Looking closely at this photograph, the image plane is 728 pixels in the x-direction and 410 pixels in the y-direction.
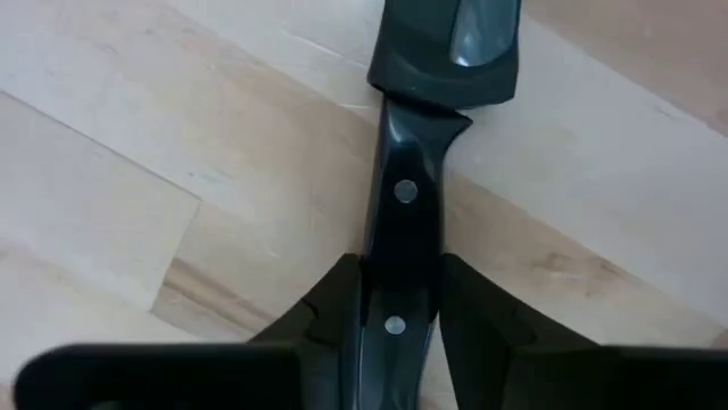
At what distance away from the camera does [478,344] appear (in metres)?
0.07

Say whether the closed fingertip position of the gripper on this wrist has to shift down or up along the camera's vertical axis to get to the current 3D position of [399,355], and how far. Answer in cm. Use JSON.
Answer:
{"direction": "down", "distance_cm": 2.3}

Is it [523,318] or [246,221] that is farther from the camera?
[246,221]

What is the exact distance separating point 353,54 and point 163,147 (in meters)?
0.06

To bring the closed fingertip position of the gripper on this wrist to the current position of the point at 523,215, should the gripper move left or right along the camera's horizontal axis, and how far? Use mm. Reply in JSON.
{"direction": "right", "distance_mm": 35}

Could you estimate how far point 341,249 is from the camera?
110 mm

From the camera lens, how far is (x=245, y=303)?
0.12 m

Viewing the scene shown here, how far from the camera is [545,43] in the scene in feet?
0.31

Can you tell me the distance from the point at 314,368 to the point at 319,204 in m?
0.07

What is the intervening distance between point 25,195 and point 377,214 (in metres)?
0.11

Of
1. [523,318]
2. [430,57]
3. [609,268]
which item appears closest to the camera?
[523,318]

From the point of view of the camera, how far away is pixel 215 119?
0.10m

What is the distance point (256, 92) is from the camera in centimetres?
10.1

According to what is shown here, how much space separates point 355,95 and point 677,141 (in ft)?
0.29

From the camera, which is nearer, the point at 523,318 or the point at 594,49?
the point at 523,318

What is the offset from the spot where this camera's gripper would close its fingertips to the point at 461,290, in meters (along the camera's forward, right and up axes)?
(-0.028, 0.011, 0.000)

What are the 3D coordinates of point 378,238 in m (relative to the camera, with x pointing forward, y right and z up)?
(0.097, 0.004, -0.008)

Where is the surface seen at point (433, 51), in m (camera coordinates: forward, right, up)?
(0.088, 0.016, 0.037)

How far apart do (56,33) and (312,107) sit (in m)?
0.07

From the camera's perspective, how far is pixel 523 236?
0.11m

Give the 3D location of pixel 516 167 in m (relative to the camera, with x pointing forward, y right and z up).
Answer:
(0.103, 0.042, 0.011)

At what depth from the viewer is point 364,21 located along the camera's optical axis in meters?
0.10

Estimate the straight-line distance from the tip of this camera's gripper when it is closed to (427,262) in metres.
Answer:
0.01

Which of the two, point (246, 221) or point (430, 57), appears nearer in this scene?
point (430, 57)

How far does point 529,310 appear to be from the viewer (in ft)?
0.23

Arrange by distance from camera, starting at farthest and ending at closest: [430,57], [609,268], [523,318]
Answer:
[609,268] > [430,57] > [523,318]

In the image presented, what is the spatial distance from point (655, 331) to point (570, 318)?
1.04 inches
